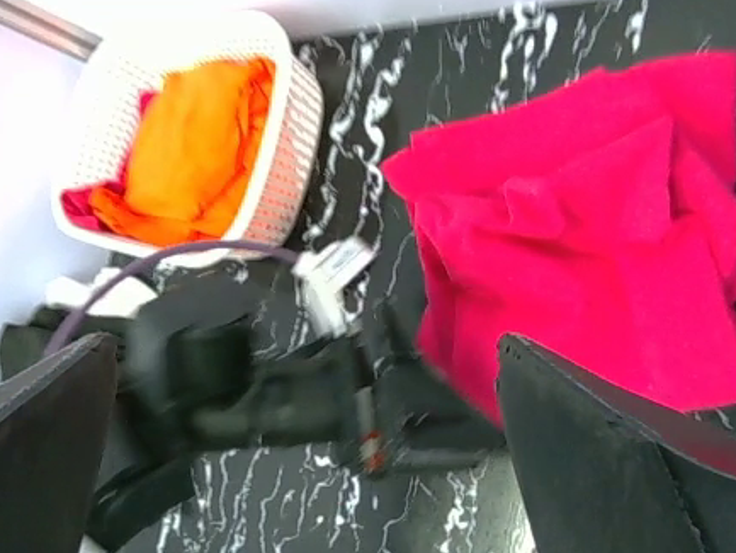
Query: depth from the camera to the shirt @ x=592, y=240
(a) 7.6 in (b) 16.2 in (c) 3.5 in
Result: b
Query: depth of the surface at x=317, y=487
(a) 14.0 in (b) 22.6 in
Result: b
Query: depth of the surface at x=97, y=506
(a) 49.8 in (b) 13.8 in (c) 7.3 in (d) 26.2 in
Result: b
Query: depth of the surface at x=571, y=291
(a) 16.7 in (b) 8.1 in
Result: a
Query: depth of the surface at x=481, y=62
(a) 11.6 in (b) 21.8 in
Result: b
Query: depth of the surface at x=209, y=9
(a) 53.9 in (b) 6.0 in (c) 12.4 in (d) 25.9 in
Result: d
